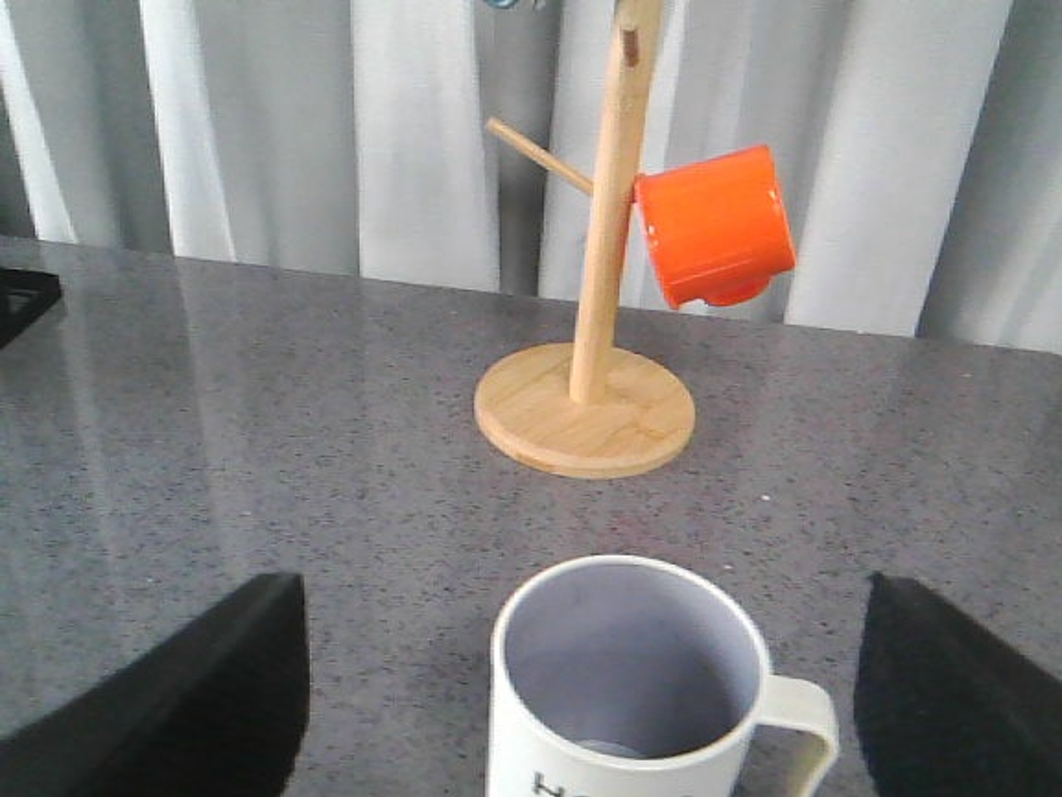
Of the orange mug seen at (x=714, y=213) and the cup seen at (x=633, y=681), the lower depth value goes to the cup.
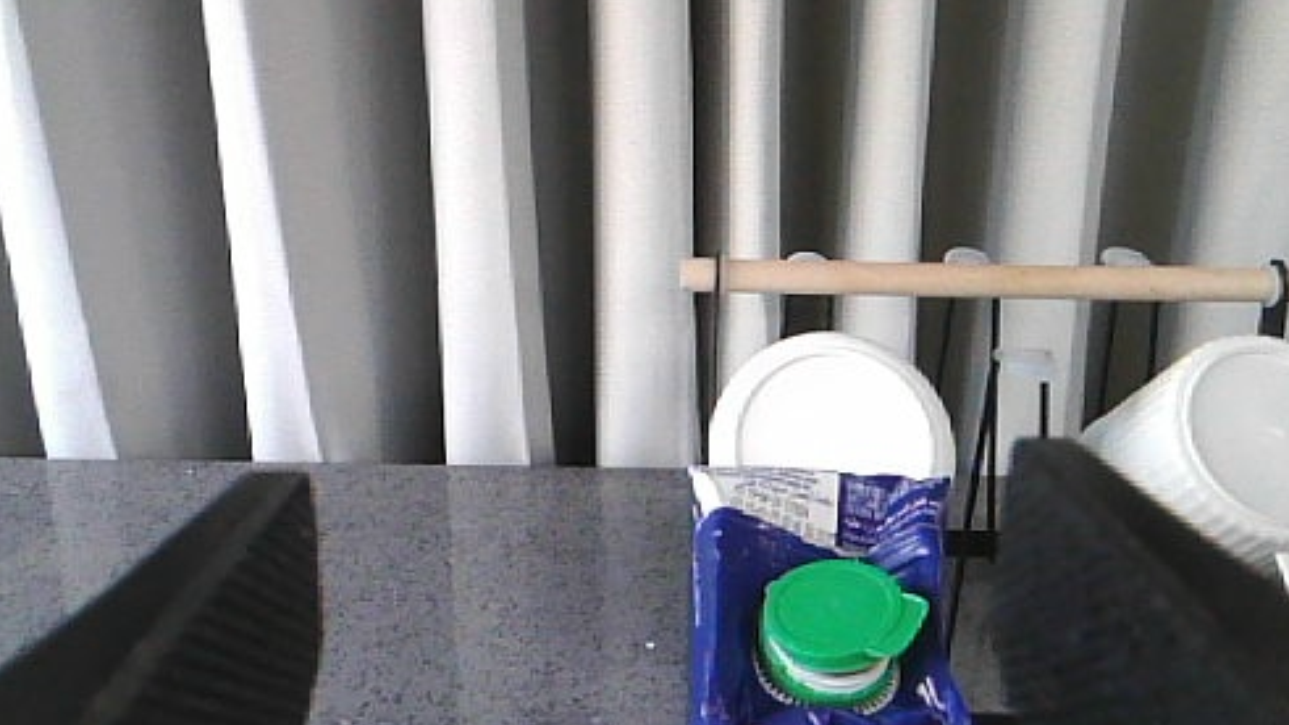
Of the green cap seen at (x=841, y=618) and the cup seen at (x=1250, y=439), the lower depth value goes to the green cap.
